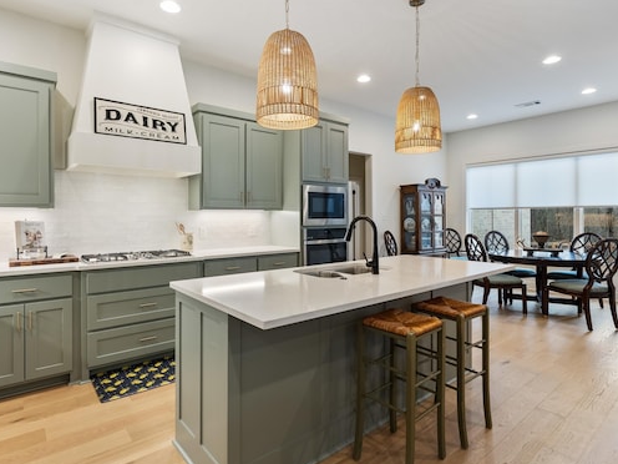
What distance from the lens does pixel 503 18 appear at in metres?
3.15

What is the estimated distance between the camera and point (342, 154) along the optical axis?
4.61m

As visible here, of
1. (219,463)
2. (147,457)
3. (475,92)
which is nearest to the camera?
(219,463)

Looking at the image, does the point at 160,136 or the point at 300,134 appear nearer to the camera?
the point at 160,136

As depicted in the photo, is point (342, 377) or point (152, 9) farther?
point (152, 9)

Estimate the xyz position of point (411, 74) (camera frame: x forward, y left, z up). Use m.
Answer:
(4.39, -1.23, 1.89)

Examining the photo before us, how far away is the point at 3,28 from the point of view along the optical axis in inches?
114

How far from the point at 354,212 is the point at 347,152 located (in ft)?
4.93

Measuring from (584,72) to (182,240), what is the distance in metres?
4.98

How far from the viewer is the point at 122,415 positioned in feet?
7.92

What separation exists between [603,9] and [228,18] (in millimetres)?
3091

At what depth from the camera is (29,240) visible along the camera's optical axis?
2915 millimetres

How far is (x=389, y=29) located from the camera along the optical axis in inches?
131

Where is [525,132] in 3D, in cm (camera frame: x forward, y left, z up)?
(636, -369, 170)

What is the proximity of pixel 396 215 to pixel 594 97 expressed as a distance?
3221 millimetres

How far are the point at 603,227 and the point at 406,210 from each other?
2914 millimetres

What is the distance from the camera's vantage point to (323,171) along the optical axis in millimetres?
4383

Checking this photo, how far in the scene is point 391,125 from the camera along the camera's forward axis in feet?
20.7

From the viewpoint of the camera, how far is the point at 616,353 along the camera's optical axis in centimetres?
347

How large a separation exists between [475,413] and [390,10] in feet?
10.1

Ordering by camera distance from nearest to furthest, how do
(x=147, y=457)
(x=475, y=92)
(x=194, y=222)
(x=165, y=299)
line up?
1. (x=147, y=457)
2. (x=165, y=299)
3. (x=194, y=222)
4. (x=475, y=92)

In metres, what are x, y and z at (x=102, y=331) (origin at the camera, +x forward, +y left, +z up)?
(2.90, 1.61, -0.77)

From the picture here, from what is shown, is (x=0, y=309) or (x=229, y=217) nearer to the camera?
(x=0, y=309)
